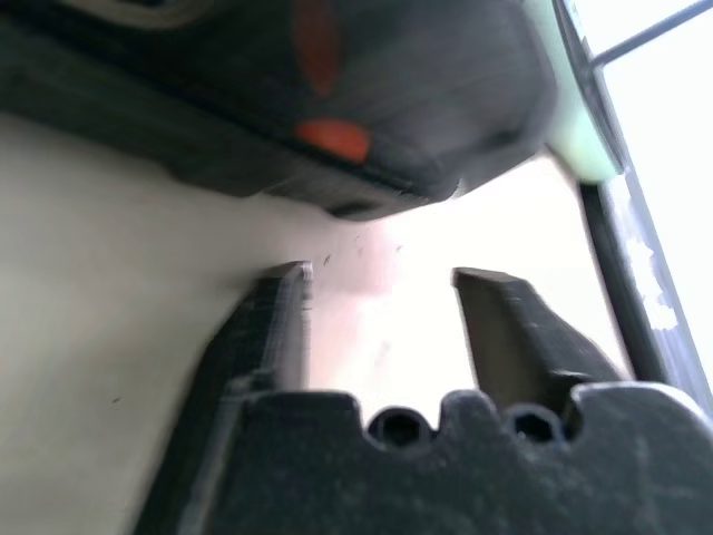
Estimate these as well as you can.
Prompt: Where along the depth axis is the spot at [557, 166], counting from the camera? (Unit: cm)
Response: It's roughly 42.2 cm from the lens.

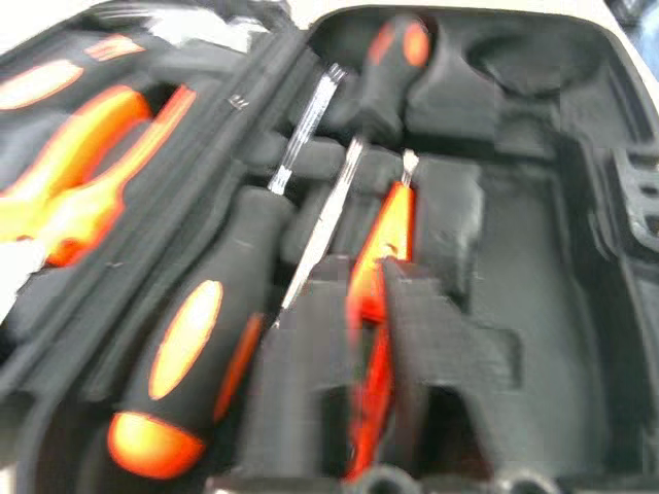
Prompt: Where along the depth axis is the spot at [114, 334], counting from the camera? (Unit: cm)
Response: It's roughly 10.1 cm from the lens.

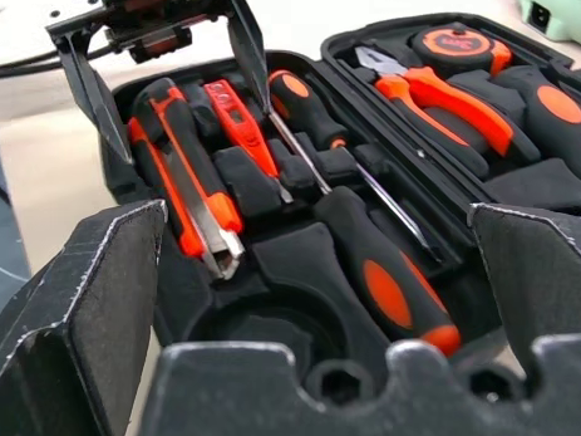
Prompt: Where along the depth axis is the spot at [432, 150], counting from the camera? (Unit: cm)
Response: It's roughly 25.0 cm from the lens.

